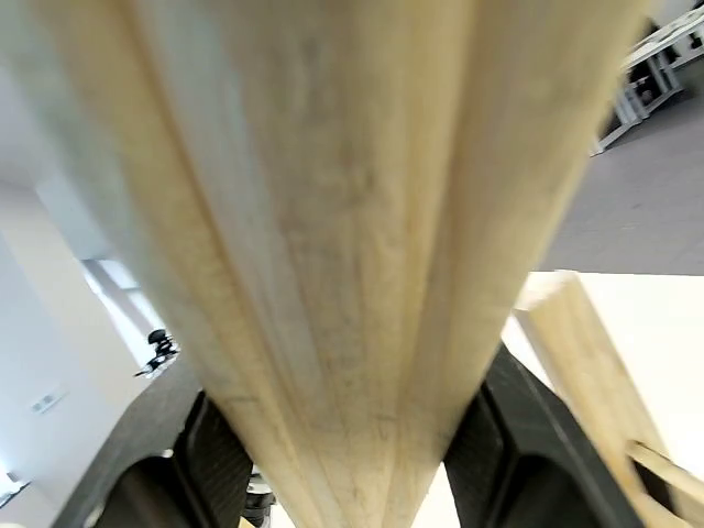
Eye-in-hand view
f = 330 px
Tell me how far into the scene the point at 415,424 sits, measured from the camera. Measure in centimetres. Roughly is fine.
6 cm.
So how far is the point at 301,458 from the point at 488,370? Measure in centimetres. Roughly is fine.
4 cm.
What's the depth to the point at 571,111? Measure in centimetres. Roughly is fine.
3 cm.
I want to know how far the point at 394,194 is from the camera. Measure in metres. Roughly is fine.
0.04 m.
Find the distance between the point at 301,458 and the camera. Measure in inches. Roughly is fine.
3 in.
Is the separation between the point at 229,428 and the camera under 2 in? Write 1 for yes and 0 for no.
0
